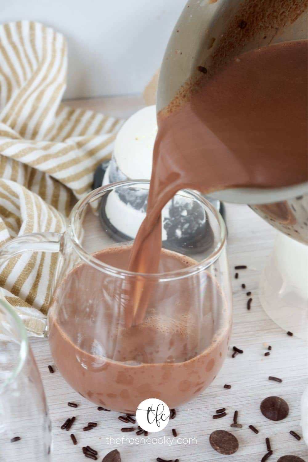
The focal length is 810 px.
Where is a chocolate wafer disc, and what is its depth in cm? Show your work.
Position in the image: (274, 408)
Edge pixels: (261, 404), (288, 412)
Span in the image = √((288 - 261)² + (412 - 404)²) = 28 px
Physical span ≈ 1.7 cm
Distance from the camera = focal length · physical span / span in the image = 810 · 1.7 / 28 = 49.2 cm
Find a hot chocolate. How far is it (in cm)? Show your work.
Position in the image: (144, 345)
Edge pixels: (50, 333), (227, 336)
Span in the image = √((227 - 50)² + (336 - 333)²) = 177 px
Physical span ≈ 9.5 cm
Distance from the camera = focal length · physical span / span in the image = 810 · 9.5 / 177 = 43.5 cm
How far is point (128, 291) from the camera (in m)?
0.420
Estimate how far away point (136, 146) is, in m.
0.577
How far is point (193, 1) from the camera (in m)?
0.458
